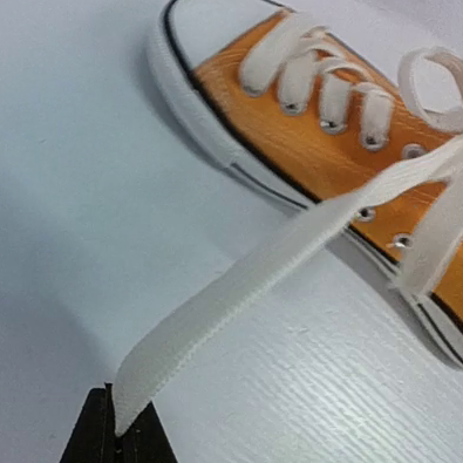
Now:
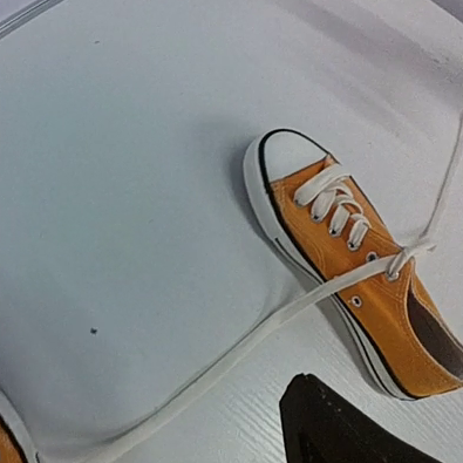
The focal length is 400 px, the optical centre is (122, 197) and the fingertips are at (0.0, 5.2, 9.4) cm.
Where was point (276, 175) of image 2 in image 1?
[201, 54]
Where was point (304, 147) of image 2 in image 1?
[236, 3]
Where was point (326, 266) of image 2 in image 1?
[328, 186]
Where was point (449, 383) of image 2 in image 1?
out of view
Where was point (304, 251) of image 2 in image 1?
[283, 171]
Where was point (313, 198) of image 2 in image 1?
[275, 74]
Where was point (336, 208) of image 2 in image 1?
[323, 81]
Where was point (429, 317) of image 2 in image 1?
out of view
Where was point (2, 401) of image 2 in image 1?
out of view
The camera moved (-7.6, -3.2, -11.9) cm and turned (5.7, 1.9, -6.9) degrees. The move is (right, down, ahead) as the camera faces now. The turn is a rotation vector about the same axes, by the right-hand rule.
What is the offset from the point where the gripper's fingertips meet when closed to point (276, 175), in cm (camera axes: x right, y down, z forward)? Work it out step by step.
Same point in image 1: (201, 54)
Lens distortion: large, but it has little effect on this depth
Without the rotation = (201, 54) rotated by (-5.7, -1.9, 6.9) degrees = (199, 107)
Shift in x = 199 - 276 = -77 px
Pixels from centre = 199 - 122 = 77 px
Depth = (focal length · move right - pixels from centre · move ahead) / shift = (400 · (-7.6) - 77 · (-11.9)) / (-77) = (-3040 - (-916.3)) / (-77) = -2123.7 / (-77) = 27.6 cm
Right of the camera ≈ 11.1 cm
Down from the camera ≈ -1.6 cm
Offset = (right, down, depth) - fingertips = (11.1, -1.6, 27.6) - (0.0, 5.2, 9.4) = (11.1, -6.8, 18.2) cm
If I closed now, would that point be between the fingertips? no
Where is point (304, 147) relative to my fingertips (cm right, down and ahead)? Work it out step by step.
Same point in image 1: (236, 3)
Lens distortion: too large to triangulate
Estimated depth ≈ 29.2 cm
Right of the camera ≈ 14.4 cm
Down from the camera ≈ -4.0 cm
Offset = (right, down, depth) - fingertips = (14.4, -4.0, 29.2) - (0.0, 5.2, 9.4) = (14.4, -9.2, 19.8) cm
If I closed now, would that point be between the fingertips? no
